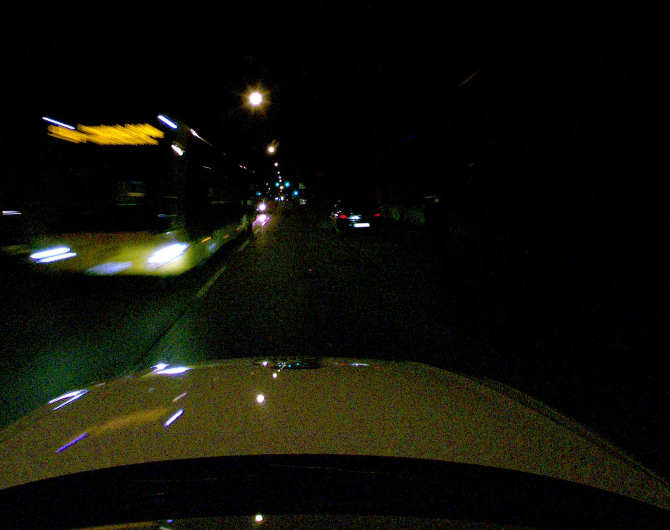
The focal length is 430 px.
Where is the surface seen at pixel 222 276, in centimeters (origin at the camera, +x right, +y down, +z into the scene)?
(-223, 24, 839)

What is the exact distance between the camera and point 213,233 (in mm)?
10160

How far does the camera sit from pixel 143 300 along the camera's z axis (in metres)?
6.54

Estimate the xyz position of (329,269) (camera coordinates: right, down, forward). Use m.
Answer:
(-0.15, 0.10, 9.36)

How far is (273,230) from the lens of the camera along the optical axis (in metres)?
20.2

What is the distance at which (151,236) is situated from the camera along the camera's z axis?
739 cm

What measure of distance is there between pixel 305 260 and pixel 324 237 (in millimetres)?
5860

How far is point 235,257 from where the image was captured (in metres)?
11.1

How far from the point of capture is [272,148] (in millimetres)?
57168

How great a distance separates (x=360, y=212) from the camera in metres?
15.7

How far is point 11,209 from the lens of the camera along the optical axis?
1219cm

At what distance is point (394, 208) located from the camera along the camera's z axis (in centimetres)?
2358

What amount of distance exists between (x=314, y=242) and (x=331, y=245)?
1.10m

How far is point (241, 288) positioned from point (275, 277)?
113 cm

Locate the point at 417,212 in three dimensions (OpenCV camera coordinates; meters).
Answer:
(3.65, -2.33, 19.44)
